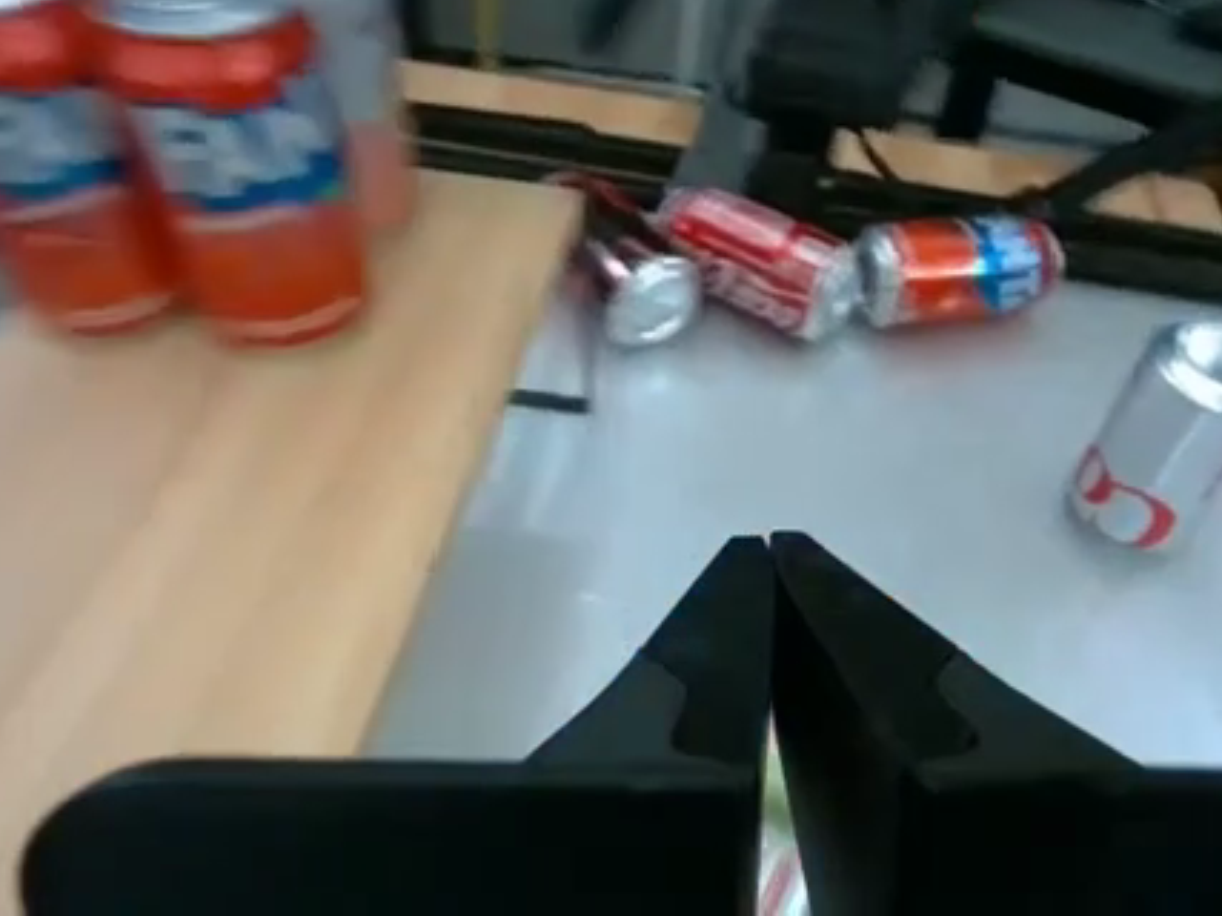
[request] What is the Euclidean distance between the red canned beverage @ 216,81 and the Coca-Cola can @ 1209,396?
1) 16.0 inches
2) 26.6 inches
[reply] 1)
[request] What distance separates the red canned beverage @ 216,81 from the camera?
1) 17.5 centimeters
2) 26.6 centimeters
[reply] 2)
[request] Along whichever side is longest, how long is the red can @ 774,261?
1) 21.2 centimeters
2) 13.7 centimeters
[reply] 2)
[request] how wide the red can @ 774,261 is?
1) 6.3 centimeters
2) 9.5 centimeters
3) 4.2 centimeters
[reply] 1)
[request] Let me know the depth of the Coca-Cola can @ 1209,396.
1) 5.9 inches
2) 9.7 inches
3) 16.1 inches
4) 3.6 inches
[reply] 3)
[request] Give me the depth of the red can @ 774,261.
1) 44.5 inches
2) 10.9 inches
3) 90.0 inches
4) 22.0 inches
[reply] 4)
